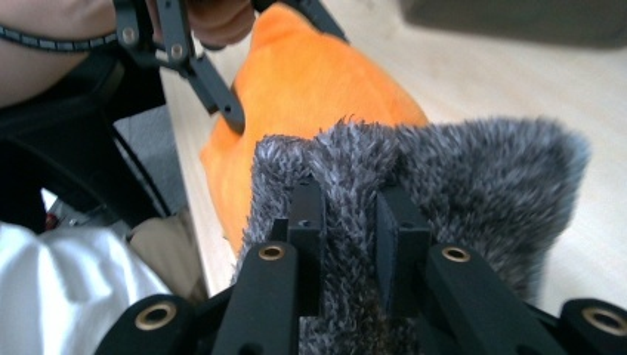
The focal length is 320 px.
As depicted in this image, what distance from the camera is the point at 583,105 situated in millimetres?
221

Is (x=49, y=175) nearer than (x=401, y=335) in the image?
No

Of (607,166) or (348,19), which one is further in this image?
(348,19)

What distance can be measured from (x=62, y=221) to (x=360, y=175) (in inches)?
64.18

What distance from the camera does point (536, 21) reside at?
279 millimetres

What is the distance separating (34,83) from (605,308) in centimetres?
41.6

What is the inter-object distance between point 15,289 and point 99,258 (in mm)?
67

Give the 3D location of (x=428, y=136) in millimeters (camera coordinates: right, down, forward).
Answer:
(34, -12, 94)

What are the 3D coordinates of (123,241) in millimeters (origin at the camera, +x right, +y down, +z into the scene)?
(-210, 70, 353)

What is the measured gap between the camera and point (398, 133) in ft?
0.31

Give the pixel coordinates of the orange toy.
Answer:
(311, 89)

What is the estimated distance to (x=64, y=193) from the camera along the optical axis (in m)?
1.22

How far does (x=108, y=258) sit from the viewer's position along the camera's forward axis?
324 mm

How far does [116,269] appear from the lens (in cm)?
30.7

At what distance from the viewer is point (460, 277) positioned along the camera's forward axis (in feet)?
0.20

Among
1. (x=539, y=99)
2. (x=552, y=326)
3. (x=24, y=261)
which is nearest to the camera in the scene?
(x=552, y=326)

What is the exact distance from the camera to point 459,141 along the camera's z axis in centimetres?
9.2

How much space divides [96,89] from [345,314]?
14.37 inches
